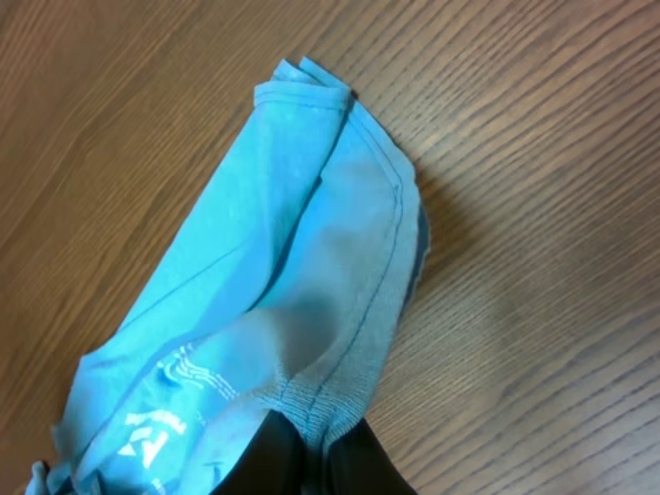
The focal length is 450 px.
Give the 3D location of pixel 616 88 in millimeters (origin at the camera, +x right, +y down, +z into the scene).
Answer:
(169, -94, 267)

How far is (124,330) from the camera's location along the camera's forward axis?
1.333 feet

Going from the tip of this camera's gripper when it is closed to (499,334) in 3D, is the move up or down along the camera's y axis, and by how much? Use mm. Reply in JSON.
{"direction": "down", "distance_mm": 24}

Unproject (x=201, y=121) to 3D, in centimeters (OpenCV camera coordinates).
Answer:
(-10.6, -10.4, 36.4)

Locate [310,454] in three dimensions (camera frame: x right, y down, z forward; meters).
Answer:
(-0.003, 0.033, 0.070)

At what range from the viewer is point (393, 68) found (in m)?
0.309

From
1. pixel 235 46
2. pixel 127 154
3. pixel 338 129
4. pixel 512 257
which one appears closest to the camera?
pixel 512 257

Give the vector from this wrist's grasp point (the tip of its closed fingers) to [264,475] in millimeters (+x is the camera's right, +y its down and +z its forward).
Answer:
(-5, -5, -37)

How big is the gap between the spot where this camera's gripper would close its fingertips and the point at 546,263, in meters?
0.240

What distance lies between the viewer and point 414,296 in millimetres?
316

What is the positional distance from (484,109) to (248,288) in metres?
0.217

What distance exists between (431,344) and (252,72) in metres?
0.245

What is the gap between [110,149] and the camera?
399 millimetres

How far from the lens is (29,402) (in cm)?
46.5

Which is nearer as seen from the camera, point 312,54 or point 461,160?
point 461,160

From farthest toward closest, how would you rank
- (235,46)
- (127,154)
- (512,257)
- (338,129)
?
(127,154) → (235,46) → (338,129) → (512,257)

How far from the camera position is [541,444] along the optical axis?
11.72 inches

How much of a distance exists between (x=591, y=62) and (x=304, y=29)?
0.192m

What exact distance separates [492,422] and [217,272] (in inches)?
9.25

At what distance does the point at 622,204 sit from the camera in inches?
10.66

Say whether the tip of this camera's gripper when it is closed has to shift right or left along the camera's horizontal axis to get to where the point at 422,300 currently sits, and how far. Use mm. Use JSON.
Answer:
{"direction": "right", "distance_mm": 68}

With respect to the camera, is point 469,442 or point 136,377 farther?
point 136,377

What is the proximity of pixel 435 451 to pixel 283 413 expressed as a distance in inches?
11.21

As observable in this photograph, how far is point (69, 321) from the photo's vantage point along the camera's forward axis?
0.434 m

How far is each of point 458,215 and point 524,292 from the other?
0.065 meters

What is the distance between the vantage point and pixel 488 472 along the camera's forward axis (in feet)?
1.018
